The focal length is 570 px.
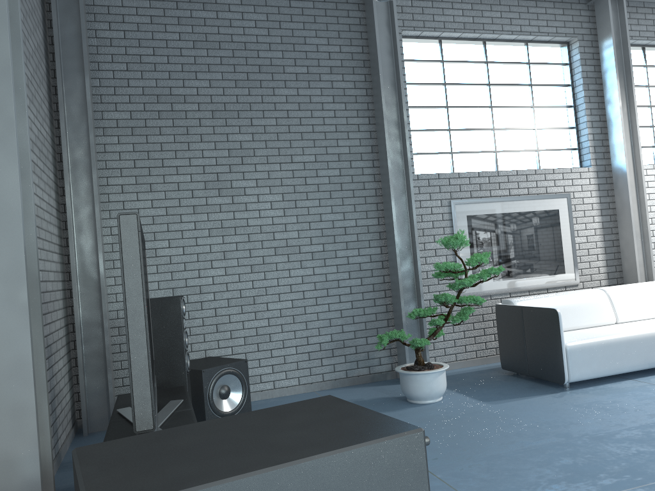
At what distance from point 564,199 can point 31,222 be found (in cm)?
560

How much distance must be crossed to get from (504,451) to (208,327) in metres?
2.78

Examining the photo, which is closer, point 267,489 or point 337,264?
point 267,489

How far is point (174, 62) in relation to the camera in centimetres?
511

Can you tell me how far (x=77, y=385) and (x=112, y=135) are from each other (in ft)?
7.01

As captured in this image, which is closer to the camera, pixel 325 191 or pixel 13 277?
pixel 13 277

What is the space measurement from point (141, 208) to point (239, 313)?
1271 millimetres

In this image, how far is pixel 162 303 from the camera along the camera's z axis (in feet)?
12.7

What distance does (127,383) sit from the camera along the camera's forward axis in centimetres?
484

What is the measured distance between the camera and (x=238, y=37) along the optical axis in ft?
17.4

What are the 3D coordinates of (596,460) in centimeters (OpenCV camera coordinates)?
(144, 115, 304)

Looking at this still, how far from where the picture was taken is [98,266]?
4.63 m

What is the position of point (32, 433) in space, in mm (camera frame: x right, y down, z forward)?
(-956, 610, 1838)

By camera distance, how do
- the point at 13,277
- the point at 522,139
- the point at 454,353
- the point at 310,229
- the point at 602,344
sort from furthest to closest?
the point at 522,139
the point at 454,353
the point at 310,229
the point at 602,344
the point at 13,277

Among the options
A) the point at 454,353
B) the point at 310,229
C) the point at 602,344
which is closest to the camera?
the point at 602,344

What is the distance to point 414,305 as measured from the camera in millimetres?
5430

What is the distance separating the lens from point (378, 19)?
18.0 ft

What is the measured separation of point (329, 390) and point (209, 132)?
263 centimetres

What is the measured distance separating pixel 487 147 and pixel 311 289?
258 centimetres

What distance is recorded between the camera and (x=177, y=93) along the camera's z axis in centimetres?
511

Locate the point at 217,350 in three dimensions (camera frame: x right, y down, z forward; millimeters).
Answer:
(-988, 936, 5079)

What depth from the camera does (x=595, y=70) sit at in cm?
649

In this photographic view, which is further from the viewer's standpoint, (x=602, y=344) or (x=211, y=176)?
(x=211, y=176)
